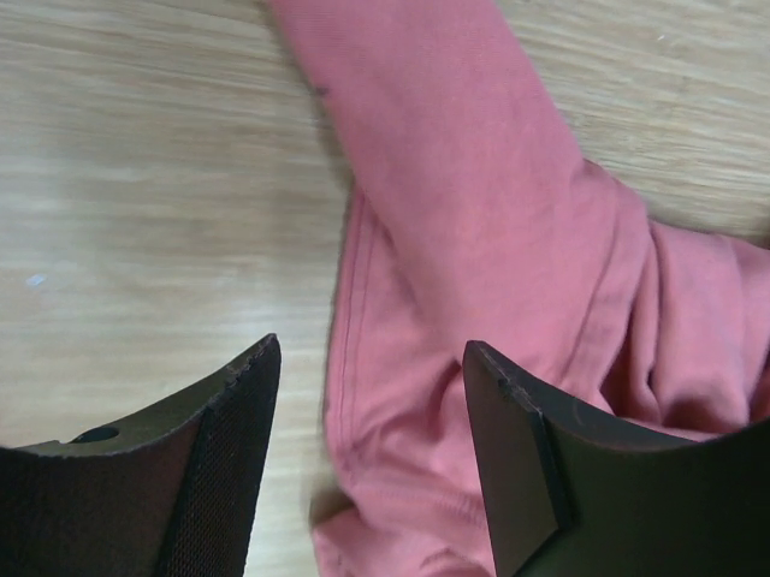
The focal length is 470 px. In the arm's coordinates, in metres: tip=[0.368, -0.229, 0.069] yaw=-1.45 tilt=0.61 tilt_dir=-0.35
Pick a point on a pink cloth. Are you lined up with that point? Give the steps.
Pink cloth: at (487, 235)
Going straight down, the gripper lands at: (339, 295)
Error right in the picture ≈ 0.049 m
Error up in the picture ≈ 0.029 m
Picture right, in the arm's axes = (cos(yaw), sin(yaw)) = (cos(-1.45), sin(-1.45)) = (0.121, -0.993)
Picture up, in the arm's axes = (-sin(yaw), cos(yaw)) = (0.993, 0.121)
Move = error right · picture right + error up · picture up = 0.049 · (0.121, -0.993) + 0.029 · (0.993, 0.121) = (0.035, -0.045) m
New position = tip + move = (0.368, -0.229) + (0.035, -0.045) = (0.403, -0.274) m
Distance to move = √(0.035² + (-0.045)²) = 0.057 m
Lined up (within 0.02 m)? 0.057 ≥ 0.02, so no
